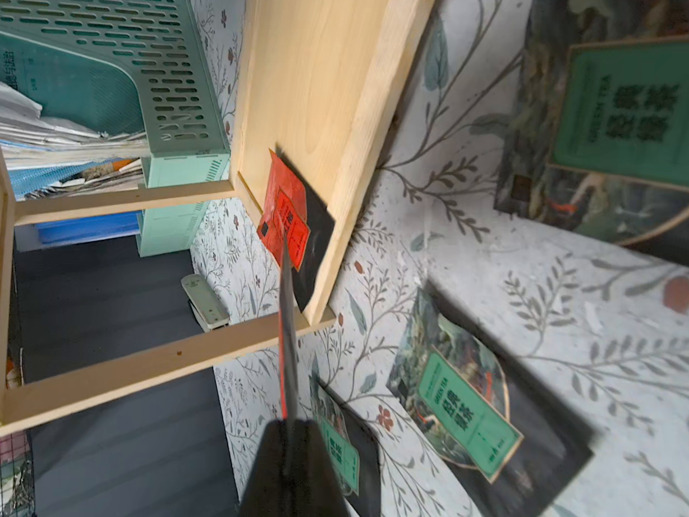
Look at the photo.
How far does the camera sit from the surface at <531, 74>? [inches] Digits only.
5.7
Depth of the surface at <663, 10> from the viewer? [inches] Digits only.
4.5
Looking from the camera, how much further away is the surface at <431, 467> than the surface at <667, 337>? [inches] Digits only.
4.0
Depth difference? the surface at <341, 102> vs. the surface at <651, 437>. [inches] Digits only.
2.4
